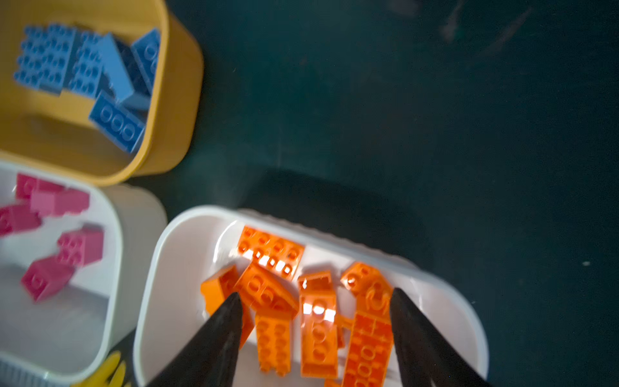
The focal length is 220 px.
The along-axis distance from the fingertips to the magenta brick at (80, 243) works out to 12.2 cm.
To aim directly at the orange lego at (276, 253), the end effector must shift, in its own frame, down.
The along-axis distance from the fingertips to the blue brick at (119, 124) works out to 16.0 cm.
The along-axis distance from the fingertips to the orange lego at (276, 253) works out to 8.8 cm.
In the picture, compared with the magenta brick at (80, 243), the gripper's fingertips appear lower.
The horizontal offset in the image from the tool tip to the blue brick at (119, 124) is 19.2 cm to the left.
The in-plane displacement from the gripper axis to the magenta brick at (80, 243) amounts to 24.8 cm to the left and 7.8 cm down.
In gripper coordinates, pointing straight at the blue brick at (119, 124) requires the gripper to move up.
